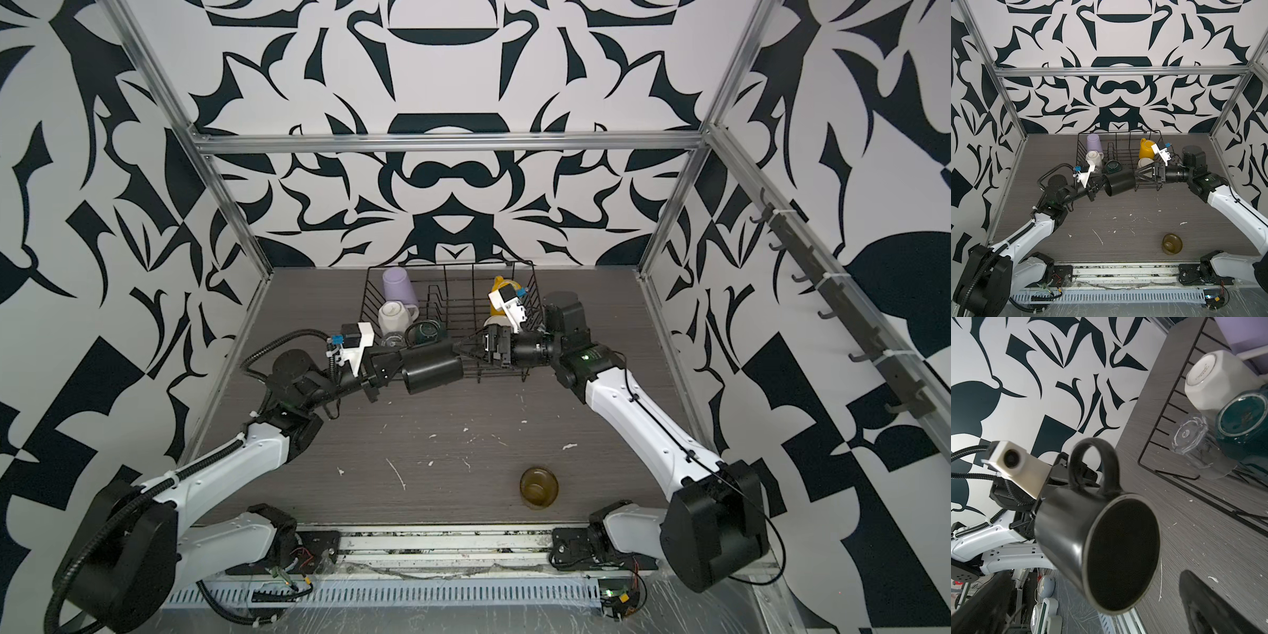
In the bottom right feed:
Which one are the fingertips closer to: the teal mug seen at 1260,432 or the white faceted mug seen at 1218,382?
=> the teal mug
